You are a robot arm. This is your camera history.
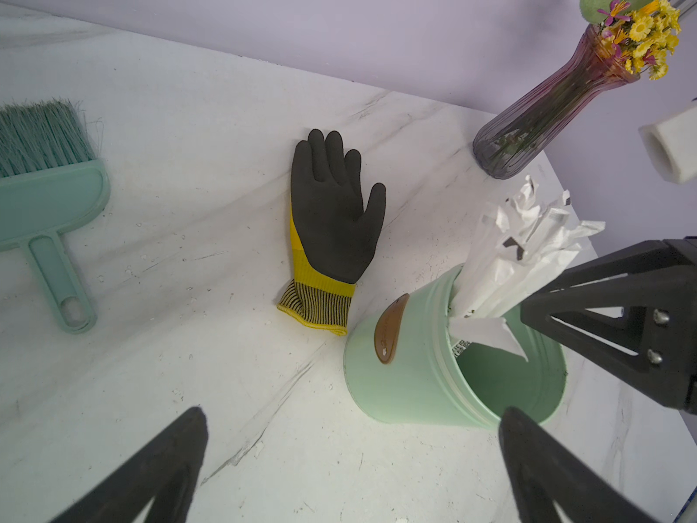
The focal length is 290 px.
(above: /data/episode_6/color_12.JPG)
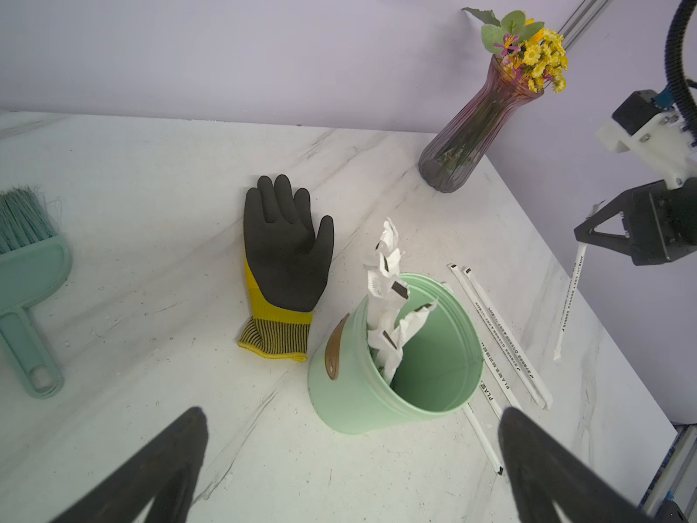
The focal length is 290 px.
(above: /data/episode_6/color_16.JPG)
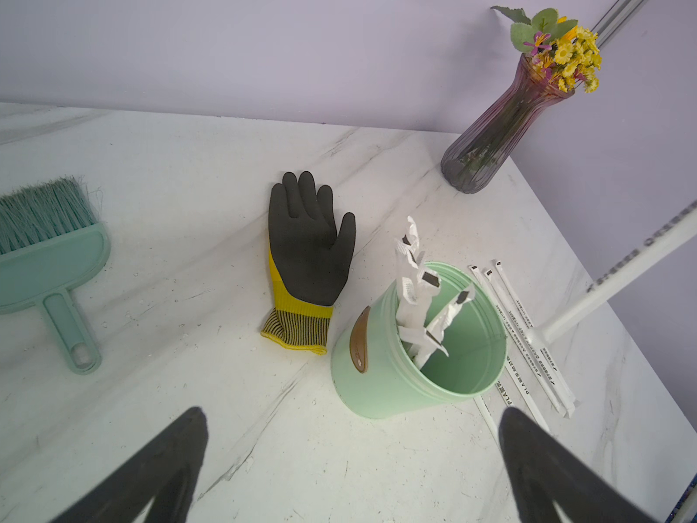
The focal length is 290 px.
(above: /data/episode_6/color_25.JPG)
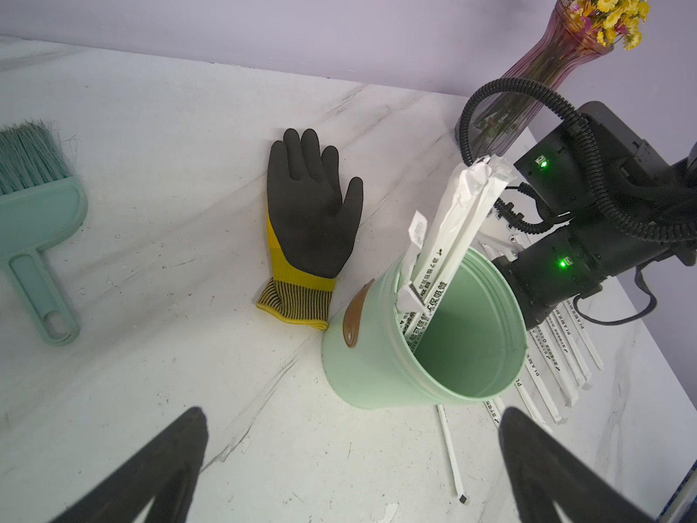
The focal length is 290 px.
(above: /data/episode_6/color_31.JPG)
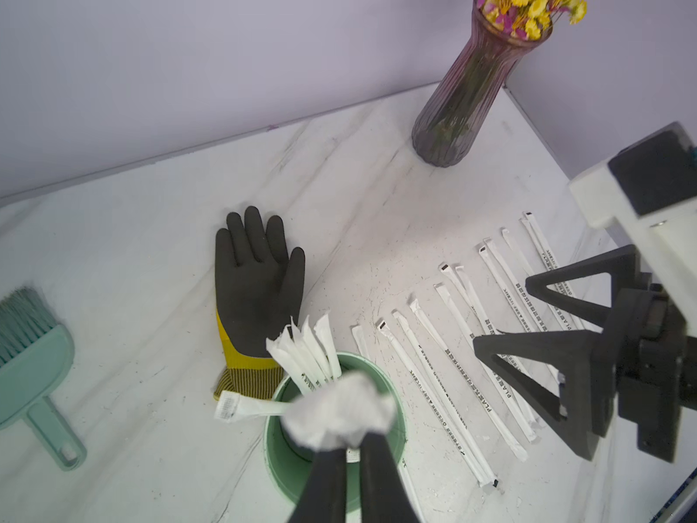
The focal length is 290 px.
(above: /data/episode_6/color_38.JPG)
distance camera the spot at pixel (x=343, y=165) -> The spot at pixel (x=343, y=165) appears at a camera distance of 48.4 cm.
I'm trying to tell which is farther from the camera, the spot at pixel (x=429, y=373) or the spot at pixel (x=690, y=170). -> Ranking the spot at pixel (x=429, y=373) and the spot at pixel (x=690, y=170) by depth, the farther comes out as the spot at pixel (x=429, y=373).
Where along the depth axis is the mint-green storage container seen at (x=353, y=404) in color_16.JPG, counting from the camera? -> The estimated depth of the mint-green storage container seen at (x=353, y=404) in color_16.JPG from the camera is 24.1 cm.
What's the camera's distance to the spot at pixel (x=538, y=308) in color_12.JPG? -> The spot at pixel (x=538, y=308) in color_12.JPG has a depth from the camera of 18.1 cm.
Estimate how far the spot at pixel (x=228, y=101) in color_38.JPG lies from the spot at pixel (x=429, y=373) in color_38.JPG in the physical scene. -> In the real scene, the spot at pixel (x=429, y=373) in color_38.JPG and the spot at pixel (x=228, y=101) in color_38.JPG are separated by 46.2 cm, point to point.
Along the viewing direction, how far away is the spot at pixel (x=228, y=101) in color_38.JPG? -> The z-distance from the camera to the spot at pixel (x=228, y=101) in color_38.JPG is 43.7 cm.
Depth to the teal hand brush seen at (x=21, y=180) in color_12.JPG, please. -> Measured from the camera, the teal hand brush seen at (x=21, y=180) in color_12.JPG is 23.9 cm away.
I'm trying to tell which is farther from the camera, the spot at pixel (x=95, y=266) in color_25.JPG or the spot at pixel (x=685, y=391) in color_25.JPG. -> Of the spot at pixel (x=95, y=266) in color_25.JPG and the spot at pixel (x=685, y=391) in color_25.JPG, the camera is farther from the spot at pixel (x=685, y=391) in color_25.JPG.
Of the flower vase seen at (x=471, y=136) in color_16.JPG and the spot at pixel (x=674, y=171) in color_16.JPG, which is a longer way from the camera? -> From the camera's viewpoint, the farther of the flower vase seen at (x=471, y=136) in color_16.JPG and the spot at pixel (x=674, y=171) in color_16.JPG is the flower vase seen at (x=471, y=136) in color_16.JPG.
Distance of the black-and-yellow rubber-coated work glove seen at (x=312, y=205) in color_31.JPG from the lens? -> The camera sees the black-and-yellow rubber-coated work glove seen at (x=312, y=205) in color_31.JPG at a depth of 34.8 cm.
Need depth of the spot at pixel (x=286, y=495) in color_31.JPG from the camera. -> The range from the camera to the spot at pixel (x=286, y=495) in color_31.JPG is 25.0 cm.
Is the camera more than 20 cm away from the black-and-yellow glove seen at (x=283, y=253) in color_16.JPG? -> Yes
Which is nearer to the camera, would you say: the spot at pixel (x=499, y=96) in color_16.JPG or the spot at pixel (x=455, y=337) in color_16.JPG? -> The spot at pixel (x=499, y=96) in color_16.JPG and the spot at pixel (x=455, y=337) in color_16.JPG differ in depth, and the closer of them is the spot at pixel (x=455, y=337) in color_16.JPG.
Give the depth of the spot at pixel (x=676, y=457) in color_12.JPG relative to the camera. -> Measured from the camera, the spot at pixel (x=676, y=457) in color_12.JPG is 46.6 cm away.
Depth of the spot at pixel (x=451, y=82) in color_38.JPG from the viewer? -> From where the picture was taken, the spot at pixel (x=451, y=82) in color_38.JPG is about 40.9 cm away.
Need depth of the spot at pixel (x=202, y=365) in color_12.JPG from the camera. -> The spot at pixel (x=202, y=365) in color_12.JPG has a depth from the camera of 25.2 cm.
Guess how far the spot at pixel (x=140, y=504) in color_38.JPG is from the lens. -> From the lens, the spot at pixel (x=140, y=504) in color_38.JPG is about 31.2 cm away.
